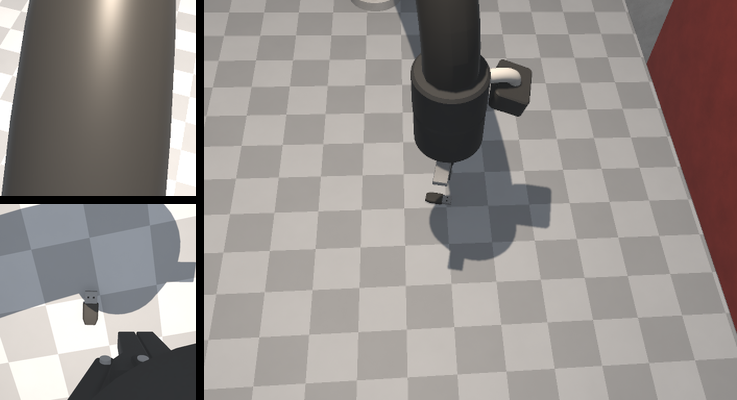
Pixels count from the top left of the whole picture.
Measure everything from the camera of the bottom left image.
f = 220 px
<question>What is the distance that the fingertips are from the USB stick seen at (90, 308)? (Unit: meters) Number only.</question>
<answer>0.10</answer>
